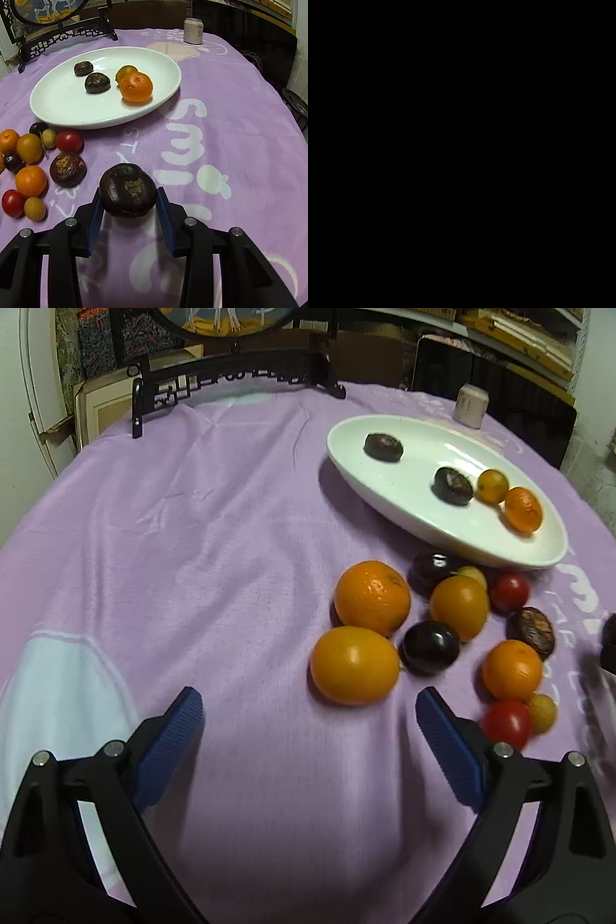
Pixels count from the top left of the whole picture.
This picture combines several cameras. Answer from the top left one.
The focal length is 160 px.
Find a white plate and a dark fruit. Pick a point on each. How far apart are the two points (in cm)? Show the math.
White plate: pixel (56, 104), depth ≈ 23.7 cm
Dark fruit: pixel (128, 193), depth ≈ 10.1 cm
Difference in the image plane ≈ 16.3 cm
Depth difference = 23.7 − 10.1 = 13.6 cm
Total distance = √(difference in the image plane² + depth difference²) = √(16.3² + 13.6²) = 21.2 cm
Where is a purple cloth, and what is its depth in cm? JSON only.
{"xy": [237, 127], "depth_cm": 18.2}
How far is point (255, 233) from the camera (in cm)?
10.5
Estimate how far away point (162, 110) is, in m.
0.215
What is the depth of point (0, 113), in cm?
26.6
